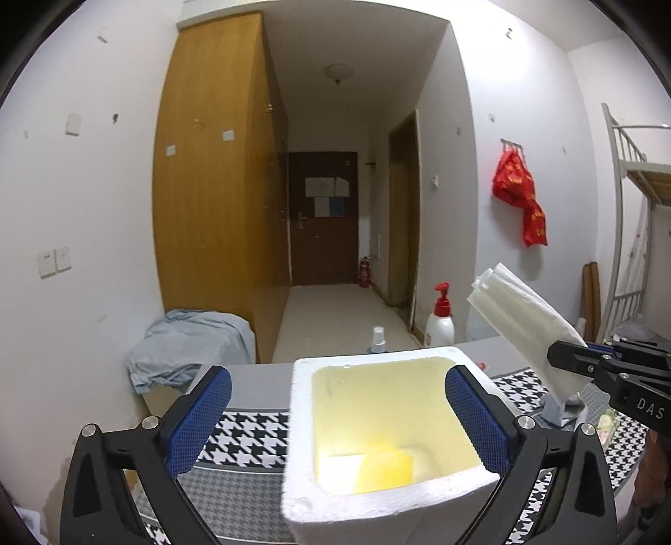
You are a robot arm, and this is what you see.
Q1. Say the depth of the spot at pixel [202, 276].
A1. Somewhere near 1.31 metres.

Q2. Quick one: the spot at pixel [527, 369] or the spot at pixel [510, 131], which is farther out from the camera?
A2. The spot at pixel [510, 131] is farther.

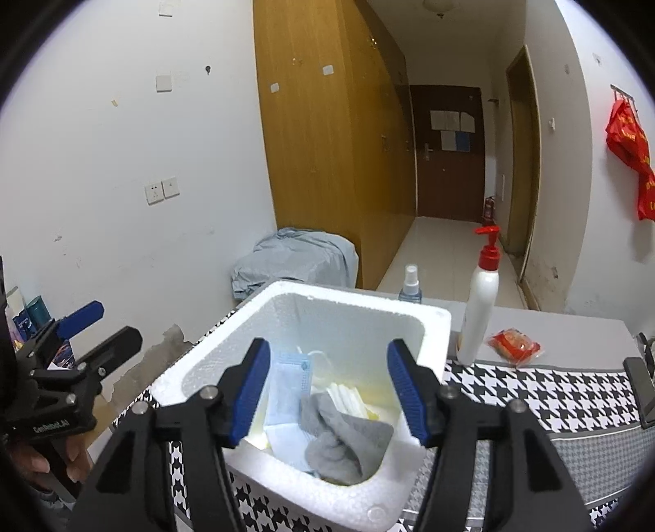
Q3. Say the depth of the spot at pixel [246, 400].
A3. Somewhere near 0.08 metres.

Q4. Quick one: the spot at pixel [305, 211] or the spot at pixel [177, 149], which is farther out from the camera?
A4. The spot at pixel [305, 211] is farther.

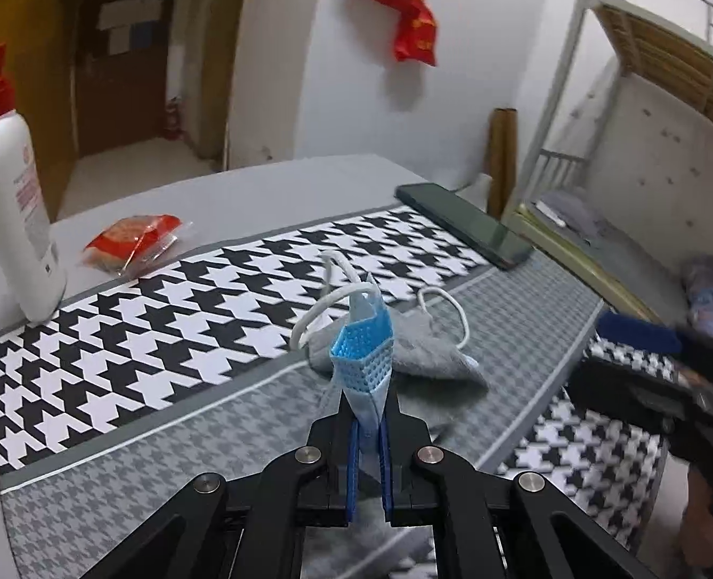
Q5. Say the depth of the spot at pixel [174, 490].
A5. Somewhere near 0.11 metres.

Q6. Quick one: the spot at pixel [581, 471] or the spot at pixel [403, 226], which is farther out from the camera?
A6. The spot at pixel [403, 226] is farther.

